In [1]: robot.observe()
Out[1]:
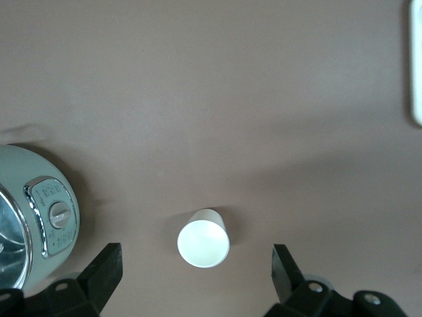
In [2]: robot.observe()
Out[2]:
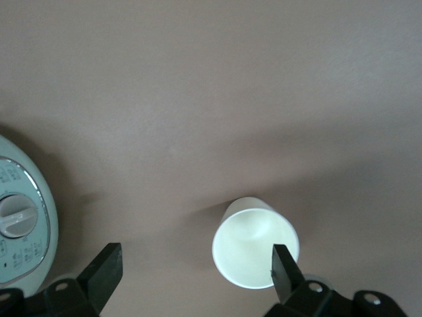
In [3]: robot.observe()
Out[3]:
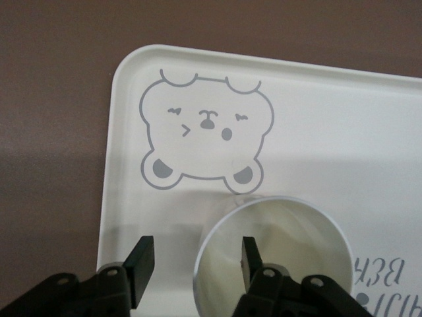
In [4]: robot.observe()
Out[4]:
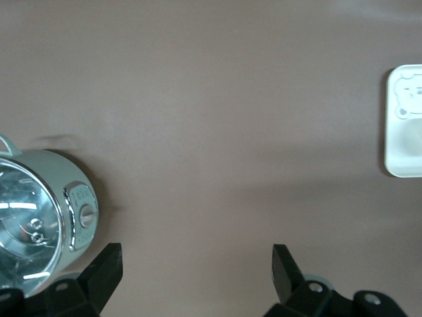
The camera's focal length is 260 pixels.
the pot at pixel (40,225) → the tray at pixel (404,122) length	74.2 cm
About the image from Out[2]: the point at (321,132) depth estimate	29.6 cm
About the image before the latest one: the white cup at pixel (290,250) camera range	19.2 cm
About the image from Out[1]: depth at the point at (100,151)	45.5 cm
